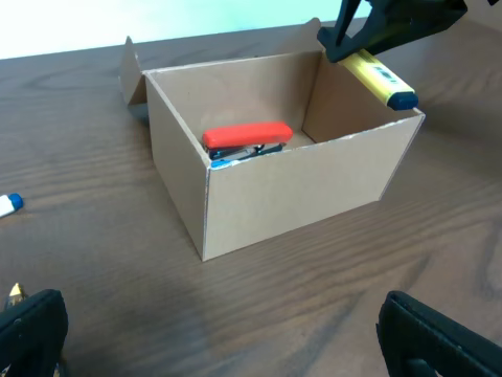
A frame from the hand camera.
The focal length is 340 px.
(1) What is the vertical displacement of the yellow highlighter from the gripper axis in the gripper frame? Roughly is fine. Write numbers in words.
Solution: up three centimetres
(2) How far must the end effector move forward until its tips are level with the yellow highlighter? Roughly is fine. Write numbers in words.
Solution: nineteen centimetres
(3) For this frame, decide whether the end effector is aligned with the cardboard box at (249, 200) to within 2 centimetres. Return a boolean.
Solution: false
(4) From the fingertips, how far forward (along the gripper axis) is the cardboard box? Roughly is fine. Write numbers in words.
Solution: fourteen centimetres
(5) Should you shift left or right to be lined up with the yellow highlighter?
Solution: right
